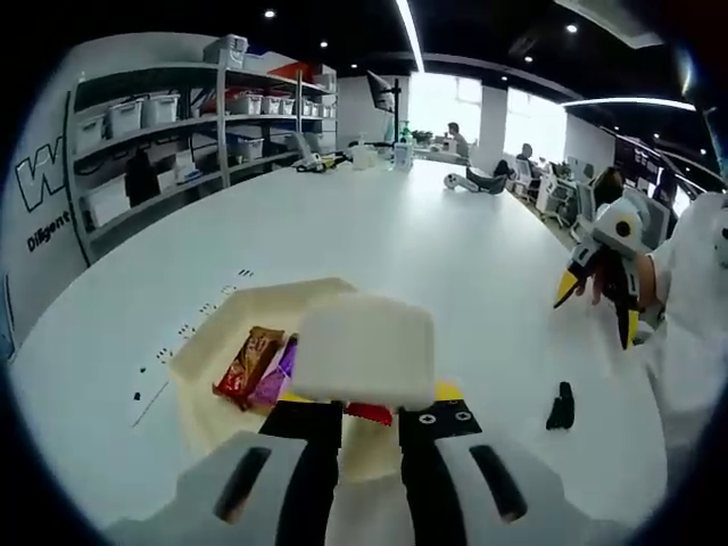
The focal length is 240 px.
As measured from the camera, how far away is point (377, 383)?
0.073 metres

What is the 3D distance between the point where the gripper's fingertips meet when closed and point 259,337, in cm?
11.6

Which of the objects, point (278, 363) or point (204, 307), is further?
point (204, 307)

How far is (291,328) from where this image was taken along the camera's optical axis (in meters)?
0.223

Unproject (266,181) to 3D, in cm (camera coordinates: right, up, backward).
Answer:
(-42.6, 38.0, -88.9)

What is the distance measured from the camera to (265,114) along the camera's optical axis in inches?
84.67

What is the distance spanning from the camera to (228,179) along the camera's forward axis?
1.850 meters

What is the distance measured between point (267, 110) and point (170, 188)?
146.7 centimetres

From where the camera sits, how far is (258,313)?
23.1 cm

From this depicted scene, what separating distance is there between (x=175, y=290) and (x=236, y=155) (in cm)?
255.1

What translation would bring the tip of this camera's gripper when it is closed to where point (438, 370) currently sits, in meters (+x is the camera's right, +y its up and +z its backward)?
(0.064, -0.036, -0.069)

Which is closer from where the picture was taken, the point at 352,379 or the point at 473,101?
the point at 352,379

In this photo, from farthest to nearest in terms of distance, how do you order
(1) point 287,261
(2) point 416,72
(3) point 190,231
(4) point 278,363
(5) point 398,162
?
(2) point 416,72
(5) point 398,162
(3) point 190,231
(1) point 287,261
(4) point 278,363

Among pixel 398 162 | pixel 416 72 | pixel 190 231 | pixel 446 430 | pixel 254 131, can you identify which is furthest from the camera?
pixel 416 72

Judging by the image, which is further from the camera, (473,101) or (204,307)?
(473,101)

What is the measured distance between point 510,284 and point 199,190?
2.674m

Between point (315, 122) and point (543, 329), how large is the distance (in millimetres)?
4413

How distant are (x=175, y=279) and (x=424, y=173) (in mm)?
1057

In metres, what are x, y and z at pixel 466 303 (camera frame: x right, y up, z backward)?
(0.118, -0.037, -0.270)

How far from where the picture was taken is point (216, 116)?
1.457 meters

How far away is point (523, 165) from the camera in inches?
141.05

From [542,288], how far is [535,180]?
4609 millimetres

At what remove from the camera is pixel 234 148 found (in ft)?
7.058

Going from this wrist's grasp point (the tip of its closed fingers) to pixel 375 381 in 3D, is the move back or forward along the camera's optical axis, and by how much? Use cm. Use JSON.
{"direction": "back", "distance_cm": 5.1}

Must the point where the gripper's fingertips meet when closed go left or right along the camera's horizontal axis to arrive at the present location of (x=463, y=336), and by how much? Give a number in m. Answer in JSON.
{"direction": "right", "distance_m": 0.099}

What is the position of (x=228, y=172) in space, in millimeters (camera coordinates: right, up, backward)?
(-1308, 929, -1816)

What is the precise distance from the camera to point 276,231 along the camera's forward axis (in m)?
0.437
